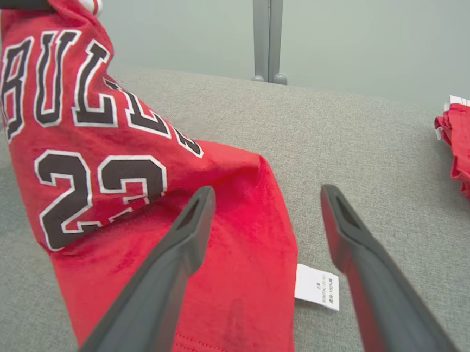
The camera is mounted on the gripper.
Looking at the picture, what's the actual width of the white label at (x=316, y=290)? Answer in centimeters. Roughly is fine.
=> 3 cm or so.
Could you estimate how far the white label at (x=316, y=290) is from the camera? Answer in centimeters. Roughly is fine.
=> Somewhere near 18 cm.
